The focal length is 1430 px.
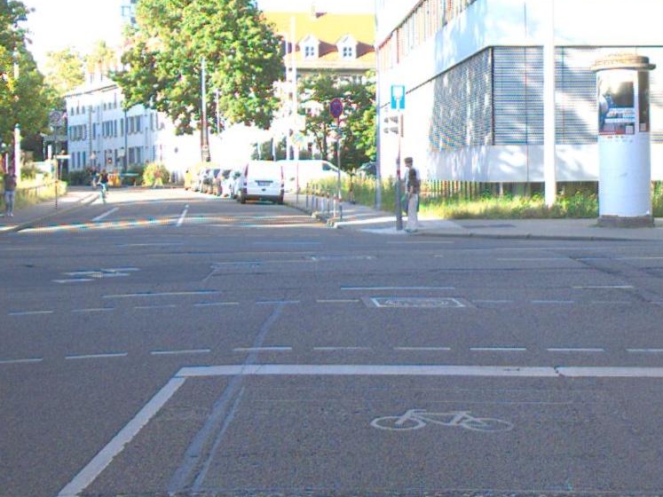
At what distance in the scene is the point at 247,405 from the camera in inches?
381

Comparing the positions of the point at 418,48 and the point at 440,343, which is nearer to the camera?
the point at 440,343

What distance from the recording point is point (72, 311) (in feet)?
55.2

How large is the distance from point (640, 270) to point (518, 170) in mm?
25715

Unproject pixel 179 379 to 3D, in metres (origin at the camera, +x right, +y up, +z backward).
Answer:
(-1.14, -0.94, -11.03)

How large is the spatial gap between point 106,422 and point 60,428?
0.92 feet

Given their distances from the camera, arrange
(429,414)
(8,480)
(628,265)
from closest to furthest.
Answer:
(8,480) < (429,414) < (628,265)

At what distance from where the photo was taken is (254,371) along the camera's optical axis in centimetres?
1130

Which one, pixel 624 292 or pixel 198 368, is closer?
pixel 198 368

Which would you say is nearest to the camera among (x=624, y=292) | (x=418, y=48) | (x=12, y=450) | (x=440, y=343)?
(x=12, y=450)

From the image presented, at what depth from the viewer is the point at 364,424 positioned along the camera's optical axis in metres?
8.89

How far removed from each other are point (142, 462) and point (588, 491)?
2407 mm

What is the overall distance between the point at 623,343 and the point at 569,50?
114ft

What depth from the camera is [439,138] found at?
203ft

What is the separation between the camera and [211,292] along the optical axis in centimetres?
1840

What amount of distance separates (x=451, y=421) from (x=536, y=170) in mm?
38372

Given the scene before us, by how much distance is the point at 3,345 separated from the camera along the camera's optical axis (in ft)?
46.0

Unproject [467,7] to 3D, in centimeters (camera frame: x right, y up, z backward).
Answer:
(505, 854, -5286)

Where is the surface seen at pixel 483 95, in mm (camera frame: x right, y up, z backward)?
(5215, 4998, -48748)

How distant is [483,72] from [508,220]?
1092 cm

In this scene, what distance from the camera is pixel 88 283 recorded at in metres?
20.6

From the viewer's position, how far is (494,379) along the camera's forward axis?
10804 millimetres

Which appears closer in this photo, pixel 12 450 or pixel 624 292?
pixel 12 450
